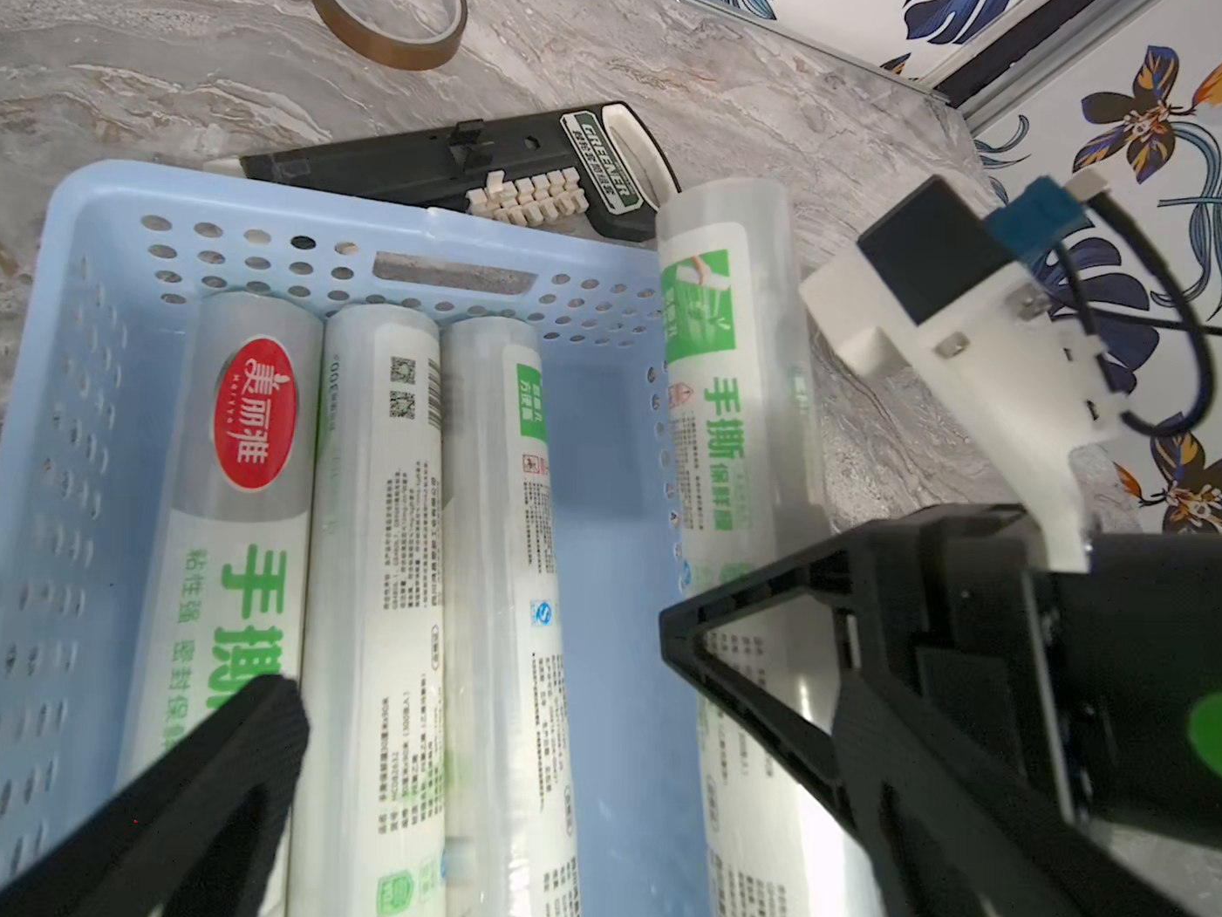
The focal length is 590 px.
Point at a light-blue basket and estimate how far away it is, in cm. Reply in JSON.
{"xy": [157, 236], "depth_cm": 19.4}
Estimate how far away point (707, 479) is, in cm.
19.2
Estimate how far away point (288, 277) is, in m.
0.22
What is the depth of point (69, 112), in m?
0.26
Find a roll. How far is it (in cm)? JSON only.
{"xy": [366, 858], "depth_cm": 18.5}
